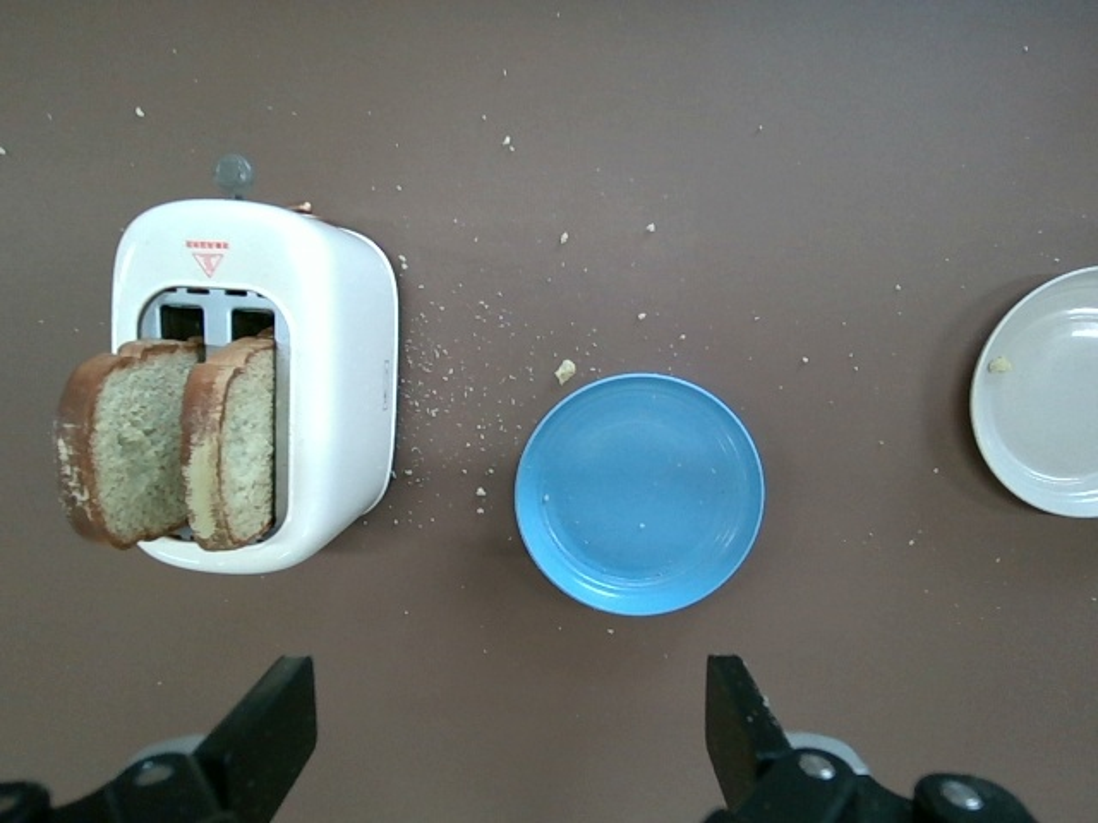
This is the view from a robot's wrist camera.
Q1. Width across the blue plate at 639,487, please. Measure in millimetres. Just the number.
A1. 196

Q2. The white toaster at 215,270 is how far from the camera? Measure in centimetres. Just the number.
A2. 36.9

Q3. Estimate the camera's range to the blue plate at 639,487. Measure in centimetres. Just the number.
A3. 54.3

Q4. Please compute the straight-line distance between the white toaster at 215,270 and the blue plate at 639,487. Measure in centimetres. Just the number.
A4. 34.1

